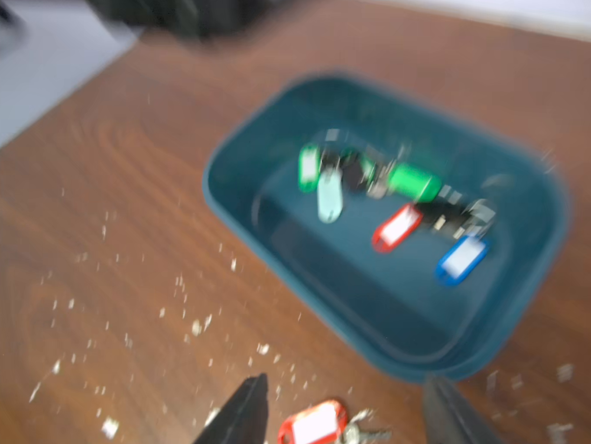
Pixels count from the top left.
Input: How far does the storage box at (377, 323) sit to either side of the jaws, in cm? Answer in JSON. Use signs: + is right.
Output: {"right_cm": 3.4}
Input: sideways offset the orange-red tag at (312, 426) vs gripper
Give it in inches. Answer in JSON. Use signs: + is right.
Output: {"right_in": -0.6}
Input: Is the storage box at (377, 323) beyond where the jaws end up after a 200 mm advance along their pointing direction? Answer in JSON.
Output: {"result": false}
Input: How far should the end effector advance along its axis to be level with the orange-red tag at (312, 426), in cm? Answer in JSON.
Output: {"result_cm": 5.7}
